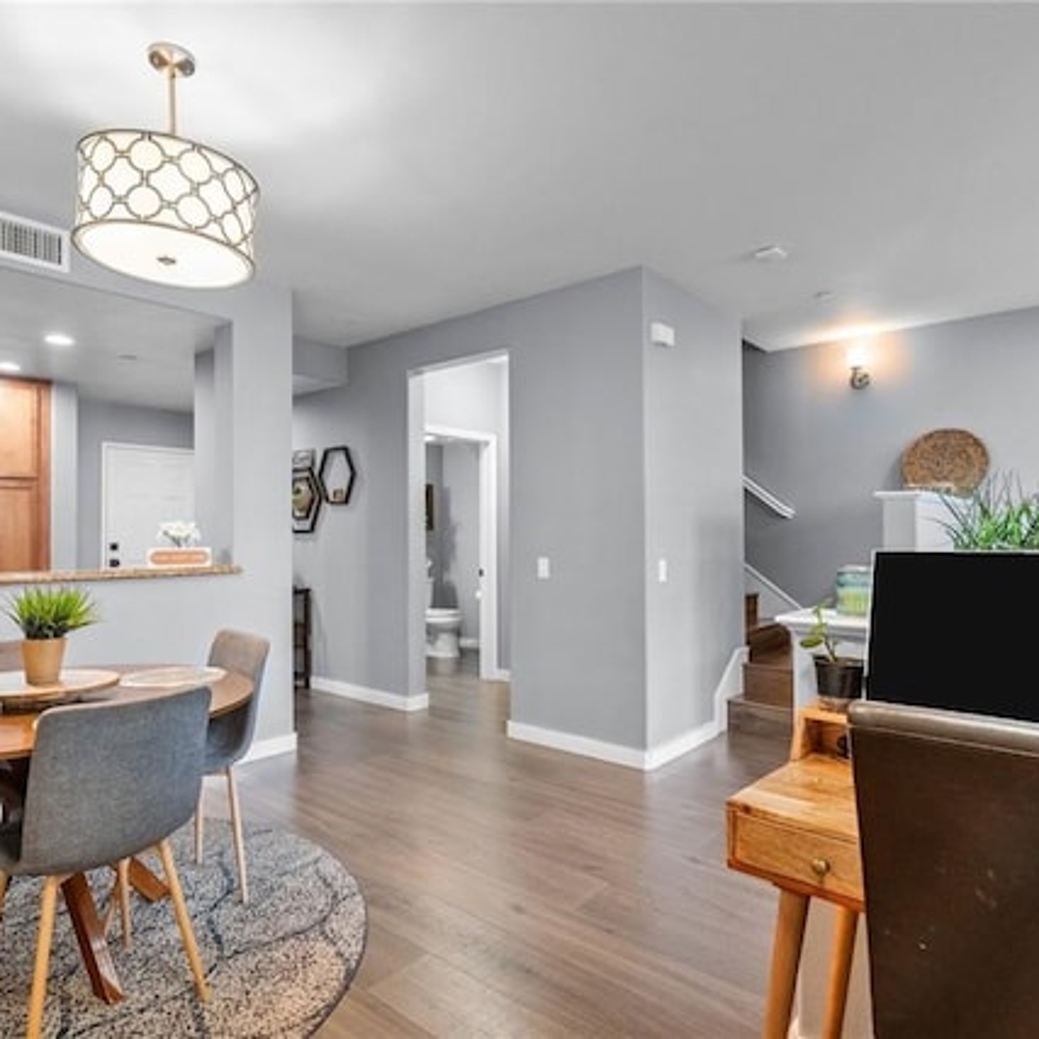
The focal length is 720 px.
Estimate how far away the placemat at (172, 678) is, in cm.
242.0
